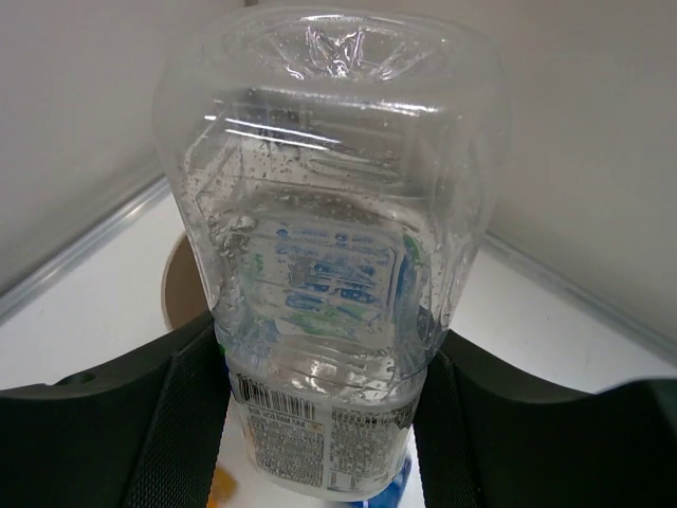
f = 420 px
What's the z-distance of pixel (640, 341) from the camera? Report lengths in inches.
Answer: Pixel (640, 341) sits about 23.1 in away.
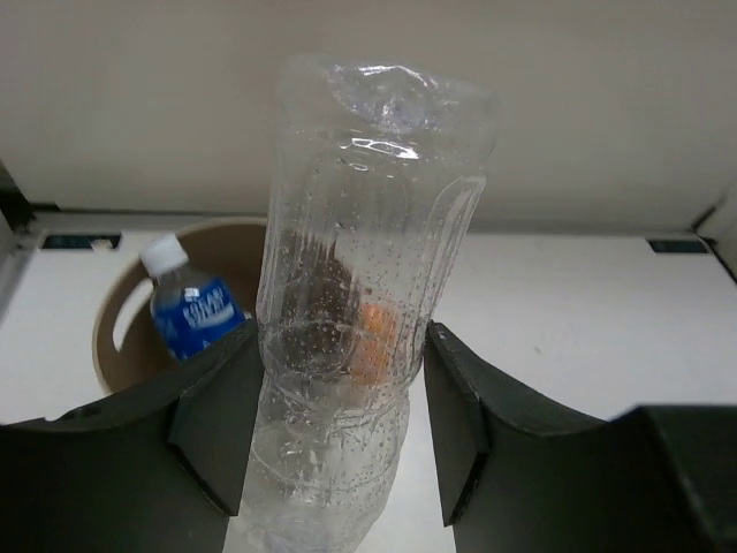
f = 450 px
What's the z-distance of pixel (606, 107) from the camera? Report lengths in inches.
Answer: Pixel (606, 107) sits about 24.3 in away.
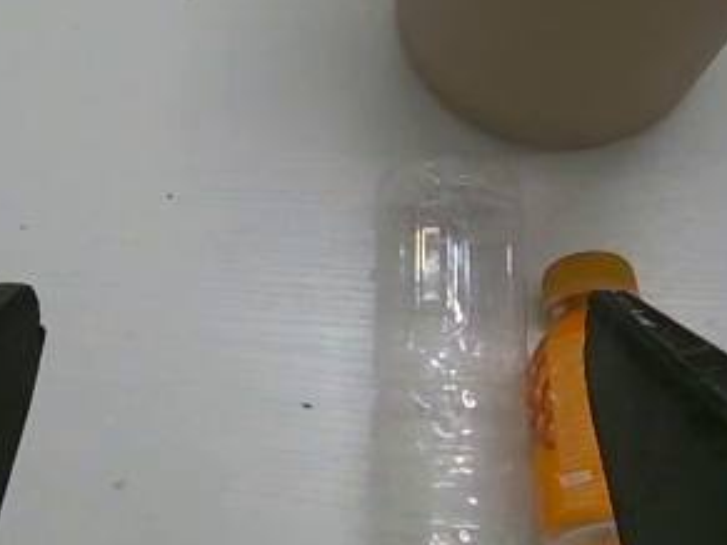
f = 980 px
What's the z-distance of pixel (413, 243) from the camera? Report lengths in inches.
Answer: Pixel (413, 243) sits about 17.8 in away.
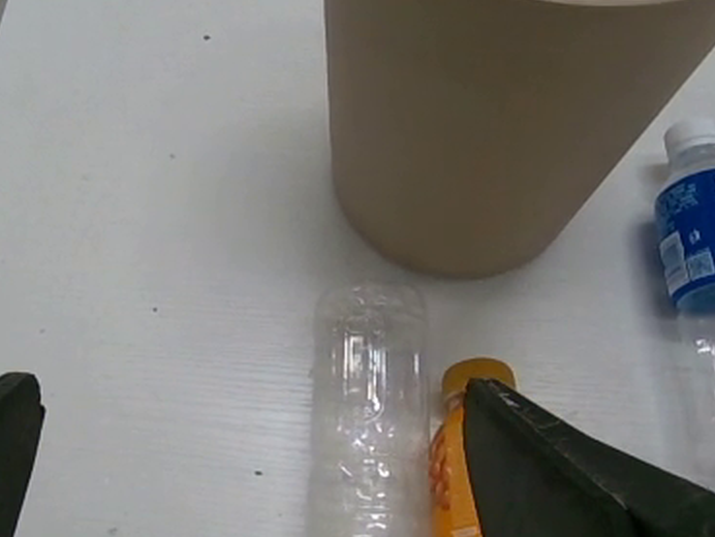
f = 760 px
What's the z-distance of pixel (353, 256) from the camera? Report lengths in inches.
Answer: Pixel (353, 256) sits about 19.0 in away.
